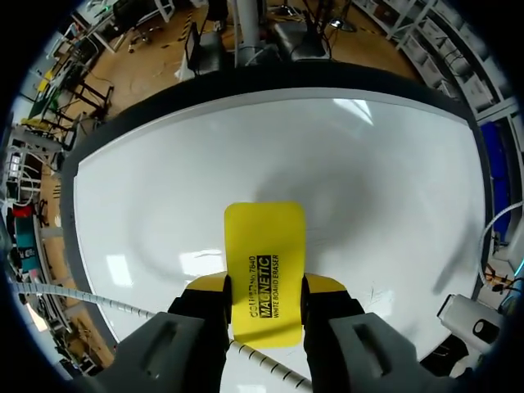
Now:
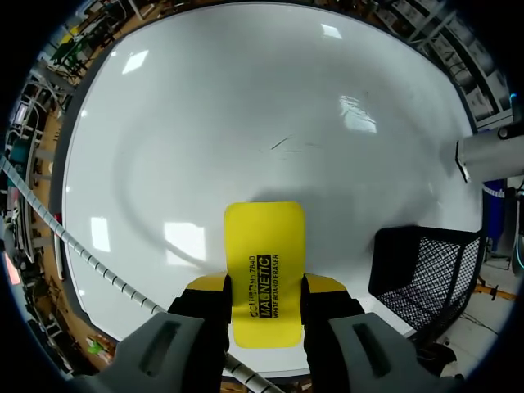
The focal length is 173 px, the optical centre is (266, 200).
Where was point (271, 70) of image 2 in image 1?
hidden
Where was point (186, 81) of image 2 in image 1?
hidden
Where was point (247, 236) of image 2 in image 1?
moved
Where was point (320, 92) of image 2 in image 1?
hidden
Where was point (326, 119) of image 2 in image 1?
hidden
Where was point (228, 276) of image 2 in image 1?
on the gripper
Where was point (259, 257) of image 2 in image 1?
moved
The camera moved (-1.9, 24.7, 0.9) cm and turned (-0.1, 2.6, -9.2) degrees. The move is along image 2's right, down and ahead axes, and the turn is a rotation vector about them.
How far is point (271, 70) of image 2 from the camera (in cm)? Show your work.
Same point in image 1: hidden, so can't triangulate
Depth ≈ 14.4 cm
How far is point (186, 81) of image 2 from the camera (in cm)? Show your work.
Same point in image 1: hidden, so can't triangulate
Depth ≈ 14.1 cm
